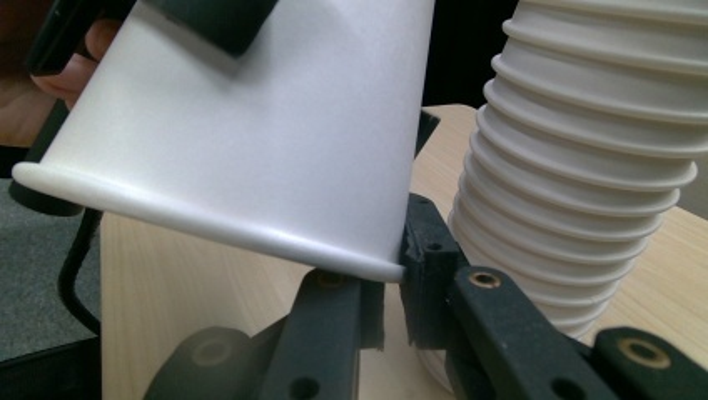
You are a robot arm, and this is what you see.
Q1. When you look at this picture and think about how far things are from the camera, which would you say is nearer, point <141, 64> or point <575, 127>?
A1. point <141, 64>

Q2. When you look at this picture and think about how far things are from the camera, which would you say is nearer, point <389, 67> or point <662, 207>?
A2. point <389, 67>

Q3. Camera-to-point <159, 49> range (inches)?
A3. 2.7

